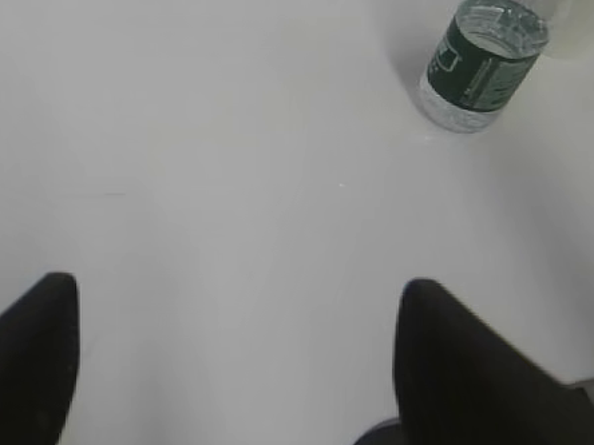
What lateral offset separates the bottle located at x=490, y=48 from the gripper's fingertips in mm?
right by 143

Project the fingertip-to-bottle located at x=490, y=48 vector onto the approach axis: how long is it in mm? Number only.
277

